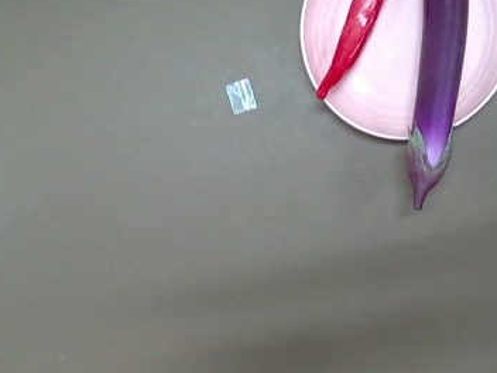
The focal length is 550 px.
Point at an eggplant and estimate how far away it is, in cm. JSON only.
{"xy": [439, 20], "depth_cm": 47.7}
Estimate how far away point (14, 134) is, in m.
0.57
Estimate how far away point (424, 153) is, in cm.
47.8
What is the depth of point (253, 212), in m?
0.56
